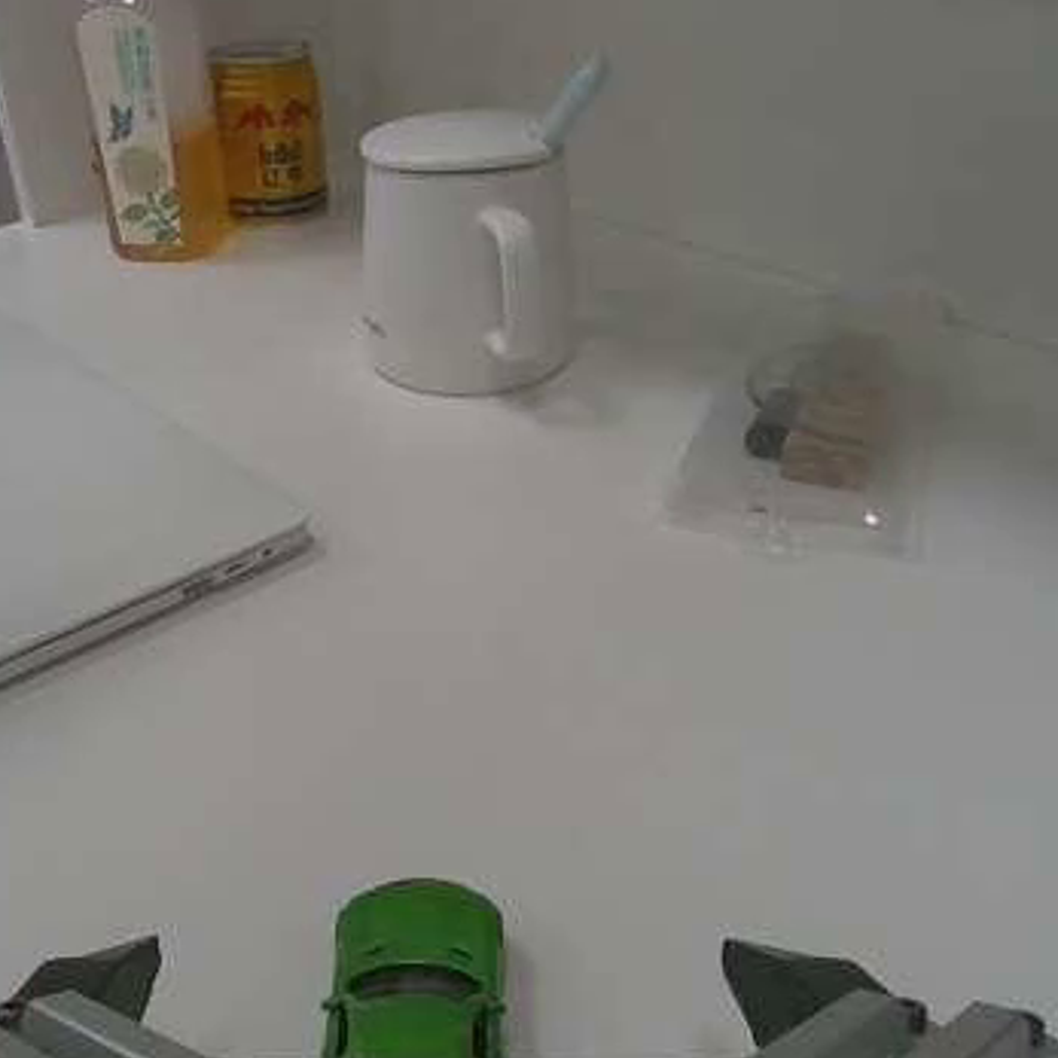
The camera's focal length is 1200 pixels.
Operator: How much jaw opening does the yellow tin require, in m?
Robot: 0.06 m
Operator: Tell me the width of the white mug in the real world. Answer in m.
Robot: 0.08 m
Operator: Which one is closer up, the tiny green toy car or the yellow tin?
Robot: the tiny green toy car
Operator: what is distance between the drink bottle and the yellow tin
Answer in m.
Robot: 0.08 m
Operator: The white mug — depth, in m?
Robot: 0.44 m
